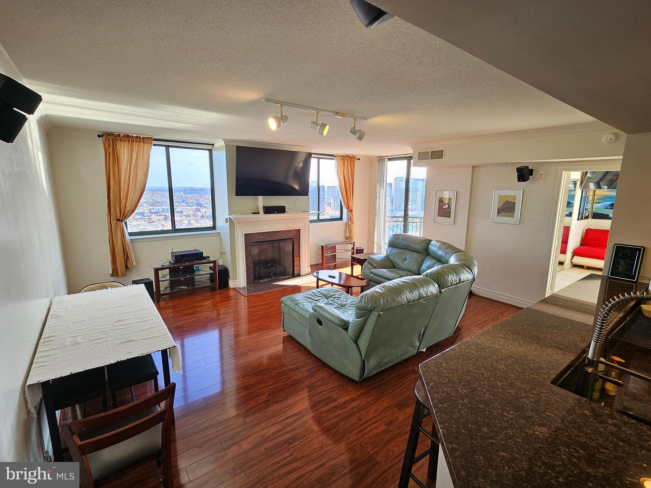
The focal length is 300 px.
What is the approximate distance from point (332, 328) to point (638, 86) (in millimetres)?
2418

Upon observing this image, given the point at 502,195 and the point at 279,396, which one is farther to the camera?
the point at 502,195

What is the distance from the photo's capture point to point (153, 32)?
59.6 inches

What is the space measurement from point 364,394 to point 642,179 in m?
2.67

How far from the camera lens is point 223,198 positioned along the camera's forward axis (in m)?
5.32

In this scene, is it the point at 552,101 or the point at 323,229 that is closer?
the point at 552,101

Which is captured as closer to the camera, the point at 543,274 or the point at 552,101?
the point at 552,101

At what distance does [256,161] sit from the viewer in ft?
17.1

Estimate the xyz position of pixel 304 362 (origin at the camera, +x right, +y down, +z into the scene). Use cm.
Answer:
(-21, 122, 307)

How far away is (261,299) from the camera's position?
485 cm

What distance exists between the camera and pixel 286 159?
559cm

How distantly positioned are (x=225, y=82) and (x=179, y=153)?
3428 millimetres

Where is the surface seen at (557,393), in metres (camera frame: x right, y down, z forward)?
(0.84, 0.54, 1.08)

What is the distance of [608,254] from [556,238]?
2018 mm

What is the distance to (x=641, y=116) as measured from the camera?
1.68 meters

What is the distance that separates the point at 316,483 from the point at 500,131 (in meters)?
4.28

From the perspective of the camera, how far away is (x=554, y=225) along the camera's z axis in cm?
409

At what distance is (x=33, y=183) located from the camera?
8.27ft

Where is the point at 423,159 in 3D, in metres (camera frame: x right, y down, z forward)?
(1.69, -1.46, 5.13)

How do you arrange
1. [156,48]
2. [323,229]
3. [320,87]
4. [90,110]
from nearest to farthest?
[156,48]
[320,87]
[90,110]
[323,229]

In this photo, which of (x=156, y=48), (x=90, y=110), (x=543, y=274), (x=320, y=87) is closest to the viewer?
(x=156, y=48)

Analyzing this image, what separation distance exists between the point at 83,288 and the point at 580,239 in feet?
29.8

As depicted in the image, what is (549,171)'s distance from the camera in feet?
13.5
